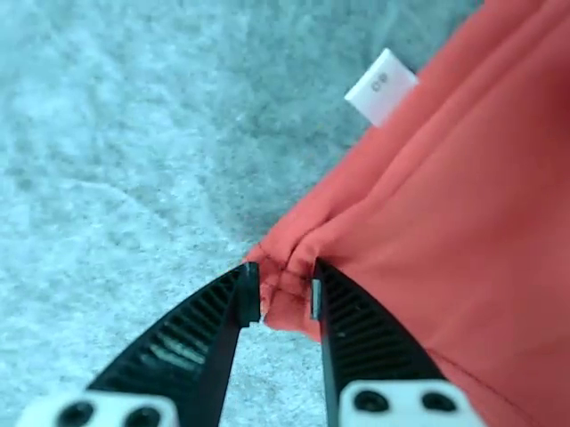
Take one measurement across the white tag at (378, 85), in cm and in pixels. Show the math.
Real size ≈ 1.3 cm
Opposite edges: (364, 73), (399, 102)
Size in the image = √((399 - 364)² + (102 - 73)²) = 45 px
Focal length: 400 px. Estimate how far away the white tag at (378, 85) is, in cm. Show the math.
Distance from the camera = focal length · real size / size in the image = 400 · 1.3 / 45 = 11.6 cm
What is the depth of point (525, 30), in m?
0.10
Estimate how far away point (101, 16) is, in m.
0.10
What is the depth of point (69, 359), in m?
0.15
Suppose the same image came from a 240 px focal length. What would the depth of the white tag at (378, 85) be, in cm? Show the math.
Distance from the camera = focal length · real size / size in the image = 240 · 1.3 / 45 = 6.9 cm
